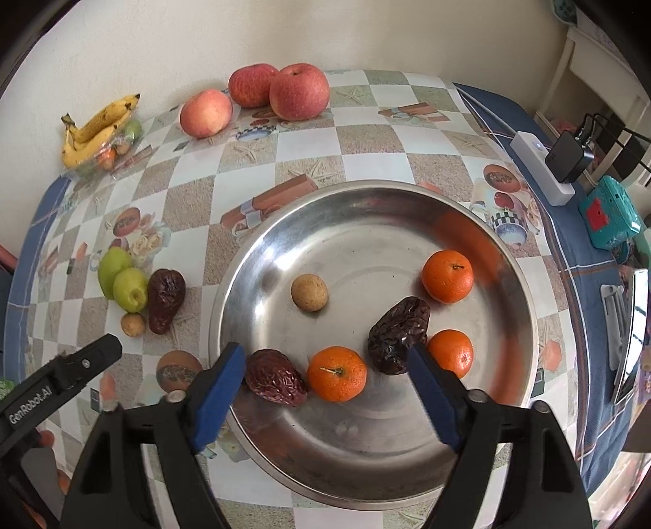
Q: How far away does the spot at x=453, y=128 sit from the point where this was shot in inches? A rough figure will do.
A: 10 inches
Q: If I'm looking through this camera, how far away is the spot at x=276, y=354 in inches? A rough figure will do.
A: 6 inches
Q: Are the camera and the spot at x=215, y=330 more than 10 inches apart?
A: No
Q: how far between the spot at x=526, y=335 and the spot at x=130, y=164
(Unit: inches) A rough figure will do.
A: 21 inches
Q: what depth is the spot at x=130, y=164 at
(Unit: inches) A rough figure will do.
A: 11 inches
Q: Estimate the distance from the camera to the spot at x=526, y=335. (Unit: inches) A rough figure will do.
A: 5 inches
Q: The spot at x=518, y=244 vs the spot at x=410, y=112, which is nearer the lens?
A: The spot at x=518, y=244
